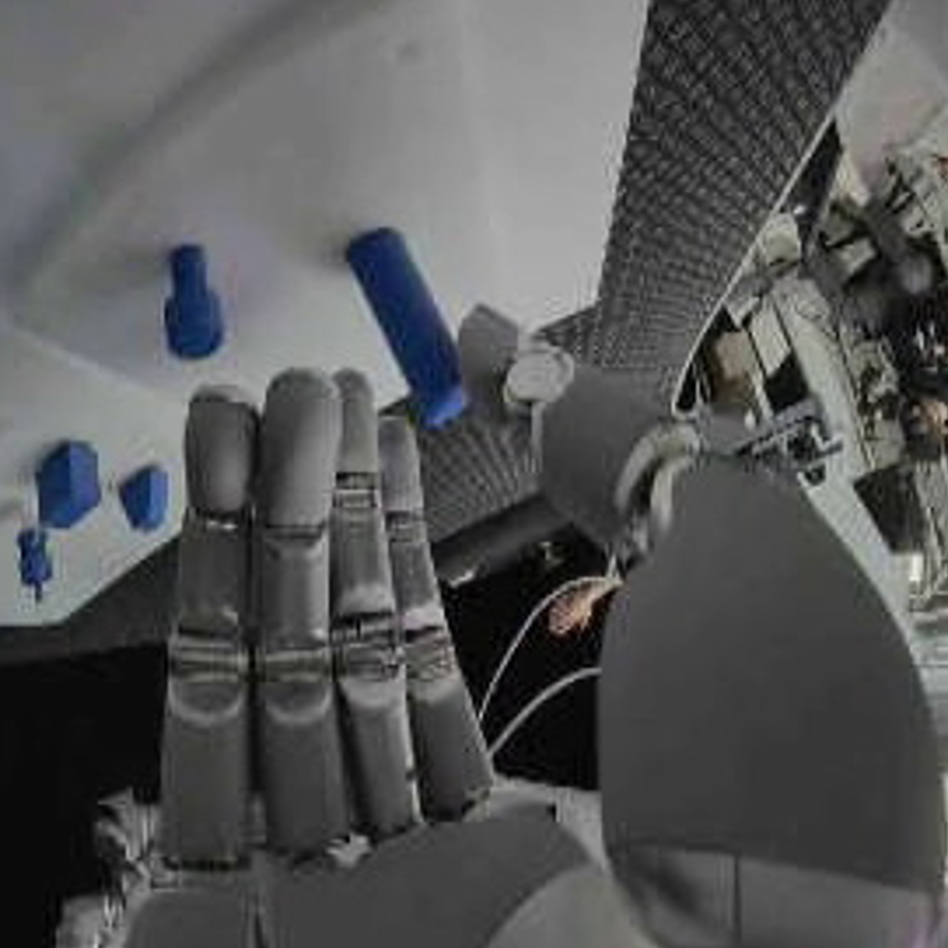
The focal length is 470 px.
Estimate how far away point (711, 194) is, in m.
0.173
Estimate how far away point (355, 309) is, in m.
0.139
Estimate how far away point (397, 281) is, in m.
0.109
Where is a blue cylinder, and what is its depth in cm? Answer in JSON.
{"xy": [379, 260], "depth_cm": 10.9}
